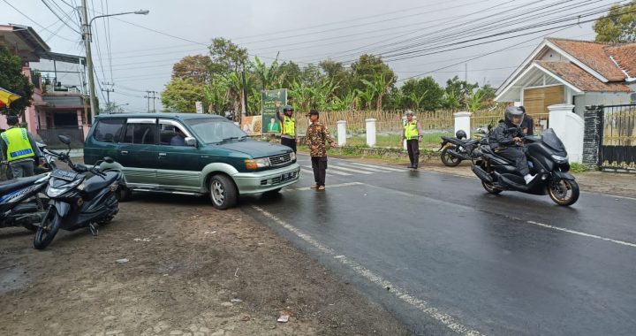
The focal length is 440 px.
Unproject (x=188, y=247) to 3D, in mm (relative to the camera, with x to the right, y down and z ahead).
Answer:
(-1655, 1011, 5574)

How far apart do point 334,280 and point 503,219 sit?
354 centimetres

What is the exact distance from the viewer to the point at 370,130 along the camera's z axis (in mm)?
20906

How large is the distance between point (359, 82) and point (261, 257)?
41.1 m

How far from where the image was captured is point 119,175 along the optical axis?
6.80 meters

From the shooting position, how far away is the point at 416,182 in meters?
10.8

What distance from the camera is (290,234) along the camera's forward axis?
6074 millimetres

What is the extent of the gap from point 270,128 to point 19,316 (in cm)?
2244

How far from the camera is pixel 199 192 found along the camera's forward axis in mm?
8031

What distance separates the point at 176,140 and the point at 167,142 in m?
0.21

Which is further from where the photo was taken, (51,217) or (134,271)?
(51,217)

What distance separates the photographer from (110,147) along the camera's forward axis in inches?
348

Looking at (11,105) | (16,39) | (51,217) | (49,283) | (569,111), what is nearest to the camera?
(49,283)

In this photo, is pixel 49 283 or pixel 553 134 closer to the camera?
pixel 49 283

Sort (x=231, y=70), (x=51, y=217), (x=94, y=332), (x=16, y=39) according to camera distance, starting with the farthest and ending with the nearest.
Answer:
(x=231, y=70) → (x=16, y=39) → (x=51, y=217) → (x=94, y=332)

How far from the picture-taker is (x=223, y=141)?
8.40 m

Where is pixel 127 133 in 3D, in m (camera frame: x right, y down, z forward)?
(-3.83, -0.70, 8.77)

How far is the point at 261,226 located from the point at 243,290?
2.44 metres

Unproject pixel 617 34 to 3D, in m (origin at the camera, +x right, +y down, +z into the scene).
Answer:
(23.31, -10.36, 33.97)

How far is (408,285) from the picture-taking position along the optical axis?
164 inches

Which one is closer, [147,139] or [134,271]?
[134,271]

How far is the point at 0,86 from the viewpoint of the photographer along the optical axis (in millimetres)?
18750

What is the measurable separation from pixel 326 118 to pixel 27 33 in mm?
19277
